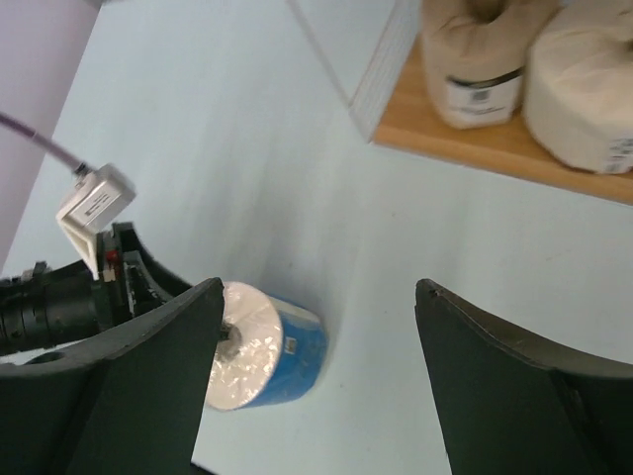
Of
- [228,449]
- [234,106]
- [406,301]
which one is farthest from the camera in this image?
[234,106]

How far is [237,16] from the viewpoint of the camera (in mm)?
605

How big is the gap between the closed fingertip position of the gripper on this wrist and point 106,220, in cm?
19.2

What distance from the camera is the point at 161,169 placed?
589mm

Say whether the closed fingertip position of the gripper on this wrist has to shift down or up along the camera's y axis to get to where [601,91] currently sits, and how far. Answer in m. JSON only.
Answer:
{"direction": "up", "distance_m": 0.115}

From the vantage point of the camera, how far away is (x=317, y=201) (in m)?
0.465

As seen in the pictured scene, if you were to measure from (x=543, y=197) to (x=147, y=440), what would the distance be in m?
0.387

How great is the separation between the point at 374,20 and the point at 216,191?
0.307 metres

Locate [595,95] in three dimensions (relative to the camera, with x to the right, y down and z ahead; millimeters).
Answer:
(182, -96, 253)

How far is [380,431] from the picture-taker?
37.5 centimetres

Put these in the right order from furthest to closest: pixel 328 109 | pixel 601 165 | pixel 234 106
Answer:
pixel 234 106, pixel 328 109, pixel 601 165

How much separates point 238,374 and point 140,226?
34.8cm

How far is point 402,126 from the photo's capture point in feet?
1.412

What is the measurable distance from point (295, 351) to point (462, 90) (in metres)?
0.273

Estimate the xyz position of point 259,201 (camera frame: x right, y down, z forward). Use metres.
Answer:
(-0.079, -0.050, 0.500)

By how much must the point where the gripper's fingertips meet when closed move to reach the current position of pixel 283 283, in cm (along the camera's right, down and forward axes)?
(-4.3, 3.4, 30.8)

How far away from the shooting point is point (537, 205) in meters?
0.367

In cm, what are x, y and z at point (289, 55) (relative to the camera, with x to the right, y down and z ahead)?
(-4.5, -25.9, 54.1)

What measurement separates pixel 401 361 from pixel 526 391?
0.331 metres

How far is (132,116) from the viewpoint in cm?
65.0

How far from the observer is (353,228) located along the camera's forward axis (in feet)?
1.437

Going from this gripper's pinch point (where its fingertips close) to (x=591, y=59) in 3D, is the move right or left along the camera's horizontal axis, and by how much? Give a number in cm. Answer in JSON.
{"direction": "right", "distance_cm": 18.4}

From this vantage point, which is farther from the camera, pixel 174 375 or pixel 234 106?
pixel 234 106

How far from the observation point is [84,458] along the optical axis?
0.219ft

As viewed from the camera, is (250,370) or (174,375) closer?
(174,375)

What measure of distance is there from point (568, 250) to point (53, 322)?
42.7 cm

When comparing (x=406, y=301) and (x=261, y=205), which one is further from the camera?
(x=261, y=205)
